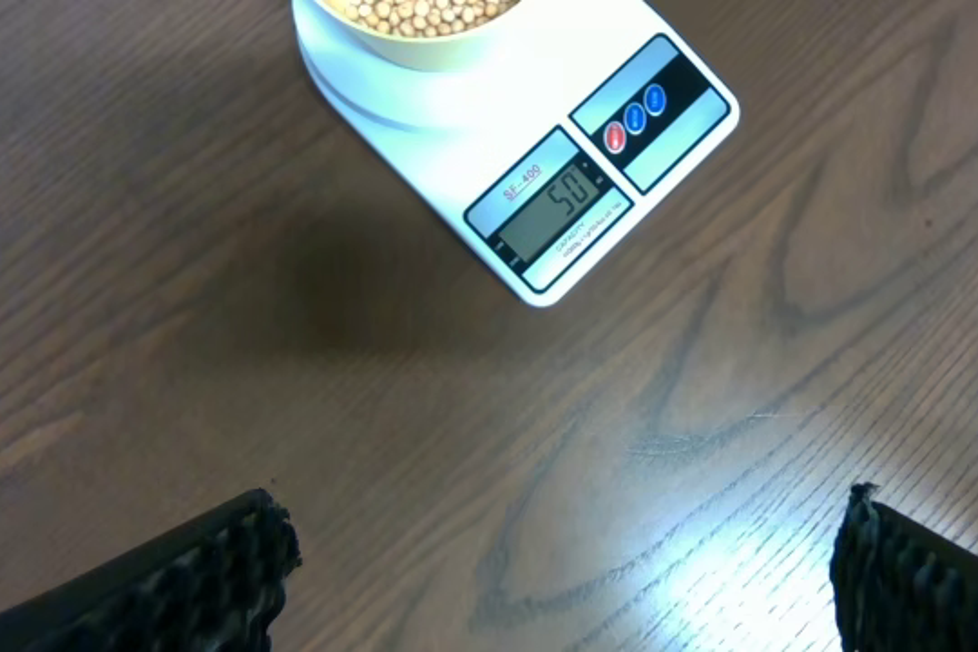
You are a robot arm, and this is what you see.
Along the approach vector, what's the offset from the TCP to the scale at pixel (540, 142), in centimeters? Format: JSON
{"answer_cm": 23.1}
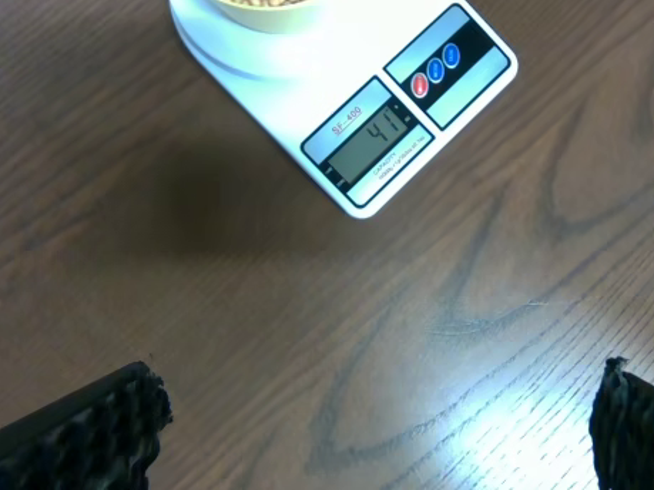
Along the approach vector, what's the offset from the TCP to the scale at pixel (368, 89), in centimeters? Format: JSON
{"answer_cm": 23.2}
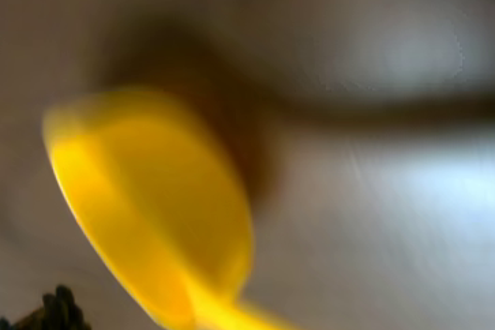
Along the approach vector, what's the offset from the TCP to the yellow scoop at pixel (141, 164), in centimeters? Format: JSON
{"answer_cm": 3.8}
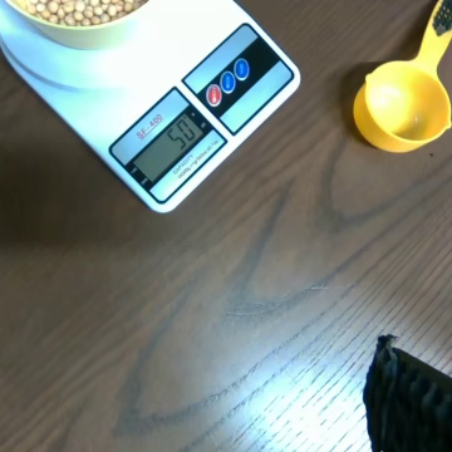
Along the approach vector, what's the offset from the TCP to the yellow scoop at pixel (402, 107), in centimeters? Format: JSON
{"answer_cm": 24.6}
